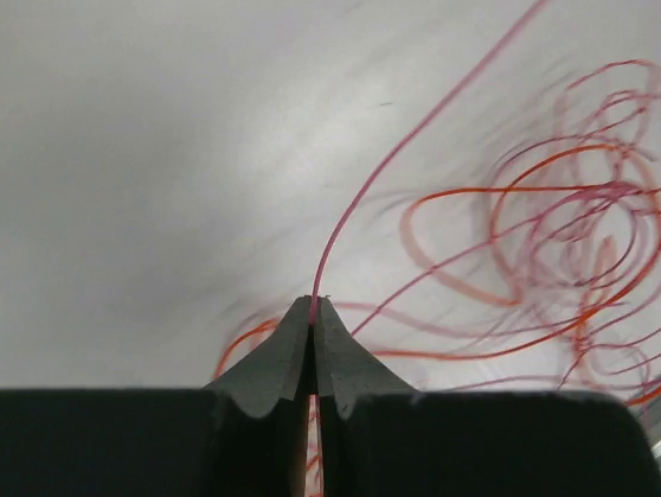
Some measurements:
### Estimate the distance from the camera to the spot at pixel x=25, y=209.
18.8 centimetres

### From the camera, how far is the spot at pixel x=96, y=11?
18.0 centimetres

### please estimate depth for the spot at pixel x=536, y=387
26.4 centimetres

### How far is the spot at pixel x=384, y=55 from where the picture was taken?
20.9 centimetres

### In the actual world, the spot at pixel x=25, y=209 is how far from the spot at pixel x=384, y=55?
16.9 centimetres

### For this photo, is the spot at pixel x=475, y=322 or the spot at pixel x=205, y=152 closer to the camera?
the spot at pixel x=205, y=152

